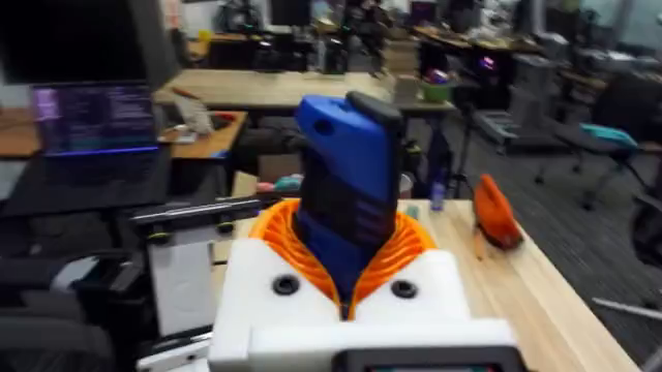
d(the long wooden desk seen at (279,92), the teal-backed office chair seen at (610,140))	6.4 ft.
the dark glowing computer monitor width across	0.6 ft.
depth to the long wooden desk	7.8 ft.
distance camera to the dark glowing computer monitor	3.5 ft.
depth of the teal-backed office chair	7.1 ft.
